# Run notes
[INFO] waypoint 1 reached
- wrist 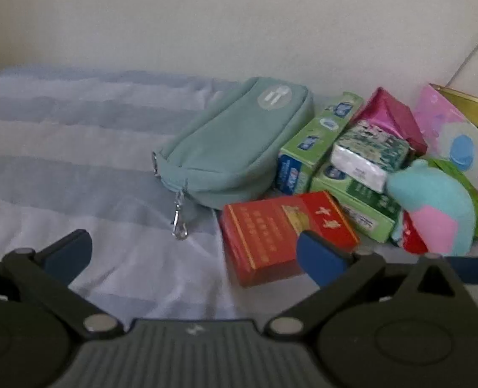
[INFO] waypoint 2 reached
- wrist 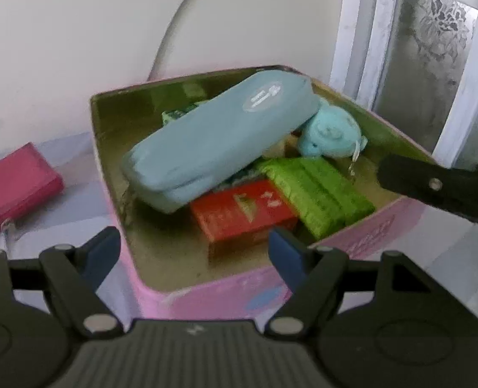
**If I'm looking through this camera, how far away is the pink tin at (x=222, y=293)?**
179 mm

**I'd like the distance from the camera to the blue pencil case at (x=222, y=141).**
289 mm

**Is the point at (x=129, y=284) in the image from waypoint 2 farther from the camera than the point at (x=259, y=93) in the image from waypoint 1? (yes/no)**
no

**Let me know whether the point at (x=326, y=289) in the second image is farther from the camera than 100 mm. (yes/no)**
no

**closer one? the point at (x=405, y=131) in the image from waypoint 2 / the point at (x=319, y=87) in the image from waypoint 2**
the point at (x=319, y=87) in the image from waypoint 2

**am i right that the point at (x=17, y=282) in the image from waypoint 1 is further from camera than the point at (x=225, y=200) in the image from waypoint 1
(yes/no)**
no

